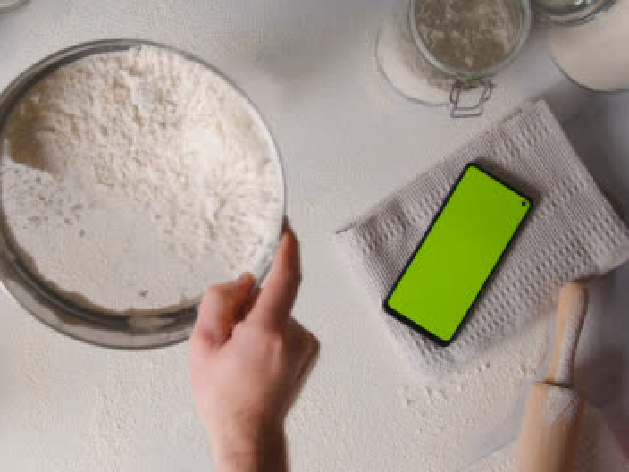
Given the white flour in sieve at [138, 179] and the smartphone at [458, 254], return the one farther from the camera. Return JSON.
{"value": "smartphone"}
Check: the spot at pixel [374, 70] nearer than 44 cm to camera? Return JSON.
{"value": false}
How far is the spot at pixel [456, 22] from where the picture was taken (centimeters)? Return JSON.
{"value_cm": 74.7}
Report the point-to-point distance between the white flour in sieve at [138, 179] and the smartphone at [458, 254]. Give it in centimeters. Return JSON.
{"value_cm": 30.9}
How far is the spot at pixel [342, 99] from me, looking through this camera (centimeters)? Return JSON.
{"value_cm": 80.0}
